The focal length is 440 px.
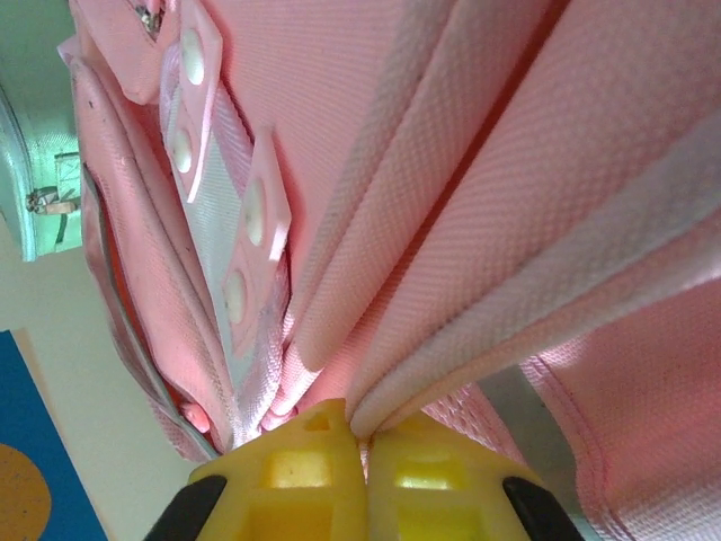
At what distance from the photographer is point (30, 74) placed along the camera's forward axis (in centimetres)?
33.2

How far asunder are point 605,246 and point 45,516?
2.269 feet

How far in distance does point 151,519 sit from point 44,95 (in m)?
0.52

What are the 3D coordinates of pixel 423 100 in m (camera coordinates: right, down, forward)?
(0.010, -0.025, 0.065)

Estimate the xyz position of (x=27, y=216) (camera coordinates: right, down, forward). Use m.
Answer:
(-0.298, -0.048, 0.395)

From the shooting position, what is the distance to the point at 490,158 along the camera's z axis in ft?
0.20

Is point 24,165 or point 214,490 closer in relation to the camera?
point 214,490

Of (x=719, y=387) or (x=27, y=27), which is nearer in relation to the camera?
(x=719, y=387)

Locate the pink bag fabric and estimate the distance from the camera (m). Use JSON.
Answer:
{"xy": [473, 203], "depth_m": 0.063}

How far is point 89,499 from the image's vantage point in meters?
0.55

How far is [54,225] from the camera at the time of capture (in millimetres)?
418

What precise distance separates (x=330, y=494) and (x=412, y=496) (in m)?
0.01

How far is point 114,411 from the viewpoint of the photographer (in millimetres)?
597

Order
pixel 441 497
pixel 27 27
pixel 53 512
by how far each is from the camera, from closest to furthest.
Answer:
pixel 441 497 < pixel 27 27 < pixel 53 512

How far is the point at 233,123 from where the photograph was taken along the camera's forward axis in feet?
0.44

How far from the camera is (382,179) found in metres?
0.07

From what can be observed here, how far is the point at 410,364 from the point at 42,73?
40.3 centimetres

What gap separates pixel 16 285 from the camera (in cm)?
59.1
